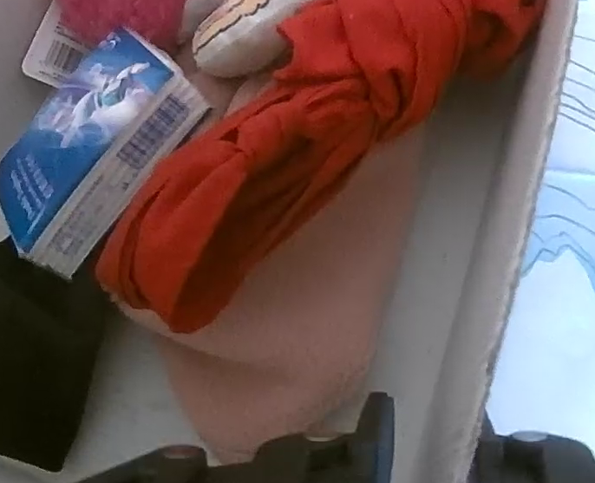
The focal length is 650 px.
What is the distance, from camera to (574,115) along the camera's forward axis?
0.247 metres

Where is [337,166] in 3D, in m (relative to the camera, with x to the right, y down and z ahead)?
(0.011, -0.021, 0.178)

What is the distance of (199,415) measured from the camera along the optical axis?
0.198m

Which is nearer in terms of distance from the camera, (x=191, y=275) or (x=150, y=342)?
(x=191, y=275)

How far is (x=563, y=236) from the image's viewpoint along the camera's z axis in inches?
8.98

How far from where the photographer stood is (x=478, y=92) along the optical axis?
0.784ft

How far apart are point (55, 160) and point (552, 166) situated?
0.598 ft

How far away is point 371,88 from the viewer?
177 millimetres

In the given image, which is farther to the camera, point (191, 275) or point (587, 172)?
point (587, 172)

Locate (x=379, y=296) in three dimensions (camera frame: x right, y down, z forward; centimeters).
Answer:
(2.5, 1.7, 19.8)

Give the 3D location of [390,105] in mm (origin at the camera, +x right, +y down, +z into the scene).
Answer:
(26, -38, 178)

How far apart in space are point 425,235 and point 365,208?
0.031 meters

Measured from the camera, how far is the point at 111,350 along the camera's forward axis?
0.224 m

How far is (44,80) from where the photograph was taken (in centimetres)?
24.4

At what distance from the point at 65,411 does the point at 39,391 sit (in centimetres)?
1.4

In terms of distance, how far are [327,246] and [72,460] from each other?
11.8cm

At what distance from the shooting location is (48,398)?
198mm

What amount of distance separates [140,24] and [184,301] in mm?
111

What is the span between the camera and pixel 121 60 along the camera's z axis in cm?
20.1

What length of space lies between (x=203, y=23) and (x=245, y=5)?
1.8cm
